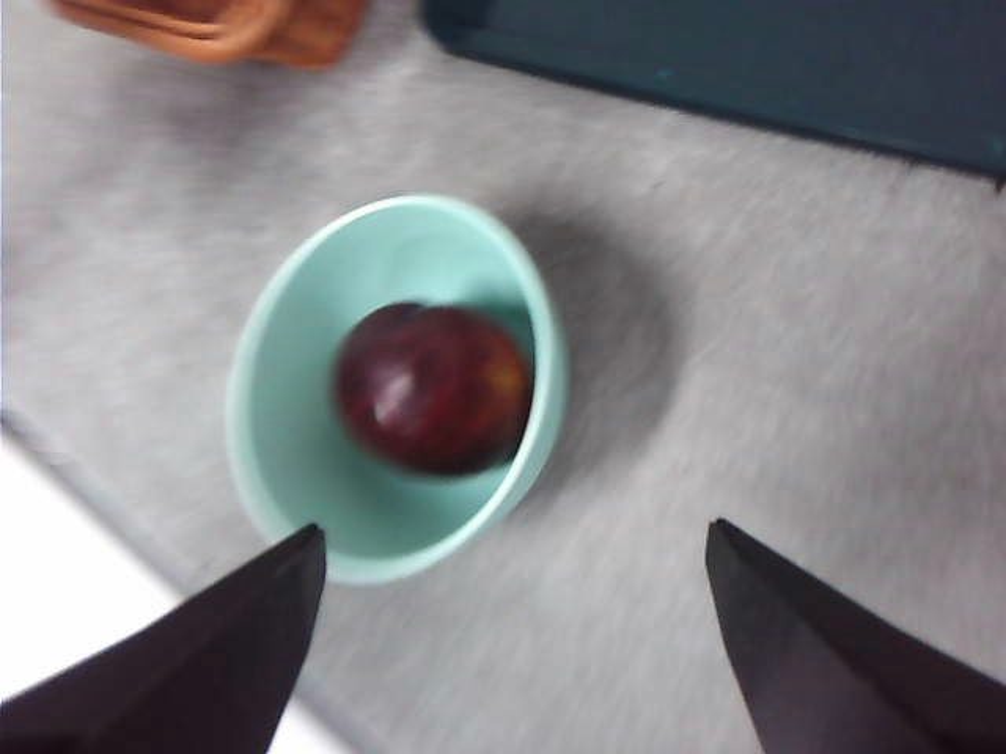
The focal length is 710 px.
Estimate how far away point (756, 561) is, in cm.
10.4
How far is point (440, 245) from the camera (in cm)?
24.4
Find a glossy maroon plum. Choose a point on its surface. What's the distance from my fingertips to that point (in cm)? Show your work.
Where the fingertips would meet: at (521, 544), depth ≈ 12.3 cm
Glossy maroon plum: at (431, 380), depth ≈ 21.9 cm
Forward = object depth − fingertip depth = 21.9 − 12.3 = 9.6 cm
Right of the fingertips ≈ -2.7 cm
Down from the fingertips ≈ -2.8 cm
Distance = √(forward² + right² + down²) = √(9.6² + (-2.7)² + (-2.8)²) = 10.4 cm
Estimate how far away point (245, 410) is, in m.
0.244
